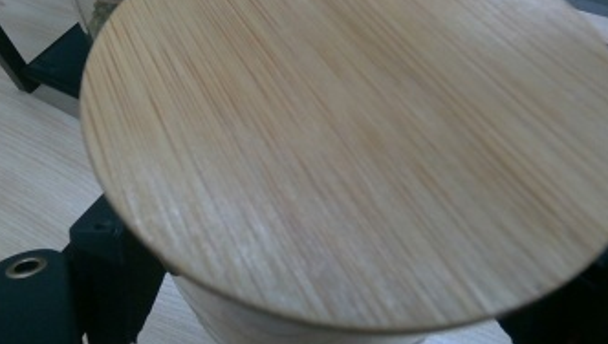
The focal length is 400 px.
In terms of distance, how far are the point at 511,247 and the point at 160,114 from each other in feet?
0.186

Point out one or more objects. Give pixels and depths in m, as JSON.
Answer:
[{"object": "jar", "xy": [365, 127], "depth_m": 0.065}]

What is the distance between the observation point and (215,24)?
2.96 inches

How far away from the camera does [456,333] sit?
0.187 meters

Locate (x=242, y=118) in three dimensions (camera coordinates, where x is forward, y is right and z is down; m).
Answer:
(0.065, -0.010, -0.009)

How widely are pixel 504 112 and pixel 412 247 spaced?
2.9cm

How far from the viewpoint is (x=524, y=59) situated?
7.3cm

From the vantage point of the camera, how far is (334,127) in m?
0.065

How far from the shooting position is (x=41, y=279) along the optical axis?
66mm

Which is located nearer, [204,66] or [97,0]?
[204,66]

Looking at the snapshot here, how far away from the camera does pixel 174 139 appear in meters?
0.063

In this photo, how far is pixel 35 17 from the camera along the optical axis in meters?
0.274

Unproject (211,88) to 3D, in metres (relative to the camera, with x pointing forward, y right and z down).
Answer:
(0.068, -0.016, -0.014)

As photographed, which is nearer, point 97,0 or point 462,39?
point 462,39

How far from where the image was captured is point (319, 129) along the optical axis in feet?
0.212

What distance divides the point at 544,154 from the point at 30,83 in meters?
0.274

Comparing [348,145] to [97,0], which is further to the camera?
[97,0]

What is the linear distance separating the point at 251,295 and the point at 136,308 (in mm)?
42
